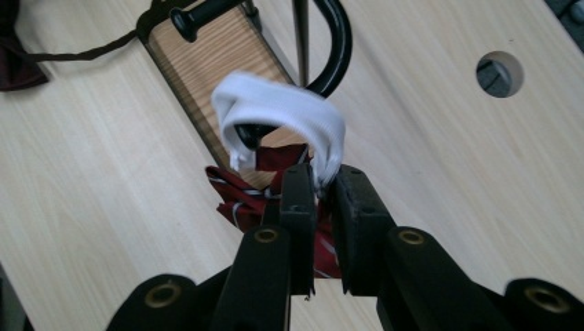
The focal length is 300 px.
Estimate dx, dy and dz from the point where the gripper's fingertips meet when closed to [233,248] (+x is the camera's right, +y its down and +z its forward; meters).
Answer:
(-0.065, 0.074, 0.176)

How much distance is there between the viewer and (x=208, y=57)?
0.968 ft

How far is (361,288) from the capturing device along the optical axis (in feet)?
0.249

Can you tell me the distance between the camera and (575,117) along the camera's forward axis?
0.301m

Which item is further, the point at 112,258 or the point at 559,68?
the point at 559,68

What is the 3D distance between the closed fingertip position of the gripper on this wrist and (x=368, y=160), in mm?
198

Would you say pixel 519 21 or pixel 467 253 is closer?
pixel 467 253

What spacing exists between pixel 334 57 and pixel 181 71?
23.0 cm

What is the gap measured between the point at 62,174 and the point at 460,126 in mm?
400

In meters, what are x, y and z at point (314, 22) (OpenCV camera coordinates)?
(0.024, -0.147, 0.309)

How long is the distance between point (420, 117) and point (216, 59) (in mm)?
212

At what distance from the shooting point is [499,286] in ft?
0.941

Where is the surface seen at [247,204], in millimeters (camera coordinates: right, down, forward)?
(-38, 34, 257)

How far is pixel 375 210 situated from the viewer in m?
0.075

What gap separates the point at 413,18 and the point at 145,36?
27.2 cm

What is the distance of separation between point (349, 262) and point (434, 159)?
0.258 metres

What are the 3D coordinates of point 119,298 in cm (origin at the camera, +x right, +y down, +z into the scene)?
(-16.4, 12.7, 28.3)

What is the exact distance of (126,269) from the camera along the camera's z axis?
0.937 ft

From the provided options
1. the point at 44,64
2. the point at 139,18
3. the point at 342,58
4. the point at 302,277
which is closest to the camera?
the point at 302,277

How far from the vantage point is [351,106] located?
0.302 metres

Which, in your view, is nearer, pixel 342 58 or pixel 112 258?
pixel 342 58

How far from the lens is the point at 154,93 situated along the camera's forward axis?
301 millimetres

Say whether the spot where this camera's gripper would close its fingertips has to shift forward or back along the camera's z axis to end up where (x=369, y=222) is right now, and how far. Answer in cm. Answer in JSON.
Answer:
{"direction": "back", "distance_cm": 3.9}

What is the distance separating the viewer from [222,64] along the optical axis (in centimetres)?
29.4

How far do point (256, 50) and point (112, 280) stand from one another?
26.3 centimetres

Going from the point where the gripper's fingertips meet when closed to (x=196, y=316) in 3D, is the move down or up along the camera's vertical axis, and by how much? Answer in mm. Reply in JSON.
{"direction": "down", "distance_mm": 20}

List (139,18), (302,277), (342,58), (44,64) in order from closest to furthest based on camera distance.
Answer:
(302,277) < (342,58) < (139,18) < (44,64)
